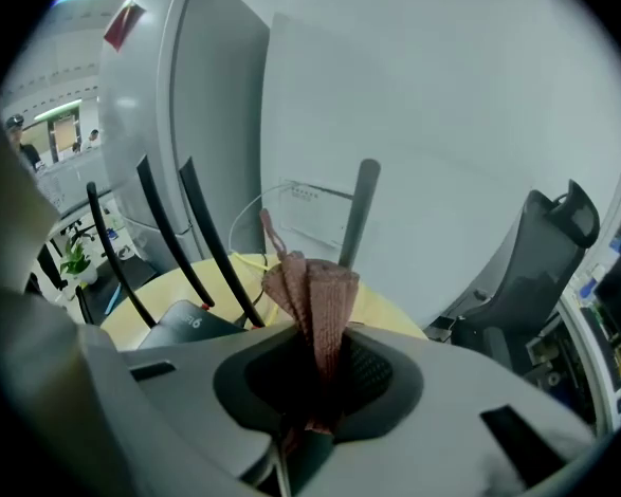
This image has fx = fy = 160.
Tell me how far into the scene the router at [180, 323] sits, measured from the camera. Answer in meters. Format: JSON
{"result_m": 0.164}
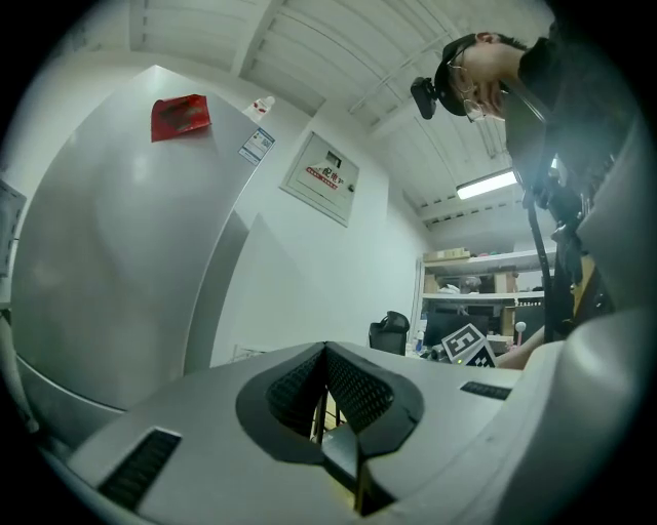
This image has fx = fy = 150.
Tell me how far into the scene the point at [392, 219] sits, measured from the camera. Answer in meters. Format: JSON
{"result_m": 1.720}
